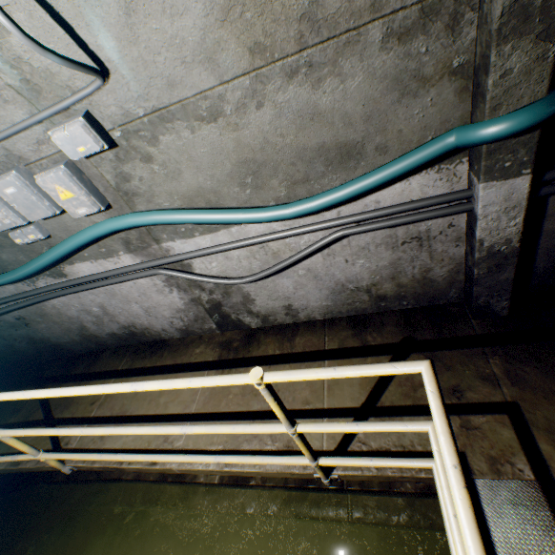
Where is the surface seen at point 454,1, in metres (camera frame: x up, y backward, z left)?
(1.30, -1.40, -0.83)

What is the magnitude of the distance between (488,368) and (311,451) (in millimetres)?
1461

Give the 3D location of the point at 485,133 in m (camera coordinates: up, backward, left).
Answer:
(0.75, -1.57, -1.08)

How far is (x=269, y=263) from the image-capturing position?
276cm

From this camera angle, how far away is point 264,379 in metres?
1.36

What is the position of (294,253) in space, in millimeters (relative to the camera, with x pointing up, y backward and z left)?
(214, -2640, -144)

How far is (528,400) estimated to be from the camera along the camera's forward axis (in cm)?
203

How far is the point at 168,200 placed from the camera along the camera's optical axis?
7.94ft

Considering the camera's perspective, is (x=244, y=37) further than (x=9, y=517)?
No

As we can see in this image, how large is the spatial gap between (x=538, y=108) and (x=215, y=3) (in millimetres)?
1633

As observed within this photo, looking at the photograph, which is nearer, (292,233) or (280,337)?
(292,233)

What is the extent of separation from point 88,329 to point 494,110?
442cm

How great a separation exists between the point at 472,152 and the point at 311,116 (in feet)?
3.31

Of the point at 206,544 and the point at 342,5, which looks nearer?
the point at 342,5

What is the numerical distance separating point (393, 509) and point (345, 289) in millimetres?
1840

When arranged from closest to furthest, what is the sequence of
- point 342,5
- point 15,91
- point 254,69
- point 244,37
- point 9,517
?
point 342,5 → point 244,37 → point 254,69 → point 15,91 → point 9,517

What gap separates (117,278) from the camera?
3.03 meters

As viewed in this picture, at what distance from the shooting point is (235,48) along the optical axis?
1.60 meters

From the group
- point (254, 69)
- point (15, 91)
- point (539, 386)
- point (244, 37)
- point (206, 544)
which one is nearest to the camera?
point (244, 37)

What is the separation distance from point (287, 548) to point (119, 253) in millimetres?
3031

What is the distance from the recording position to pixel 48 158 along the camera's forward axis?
2226 millimetres

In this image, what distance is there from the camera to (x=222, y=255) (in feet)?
9.05

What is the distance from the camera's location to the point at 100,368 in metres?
3.80
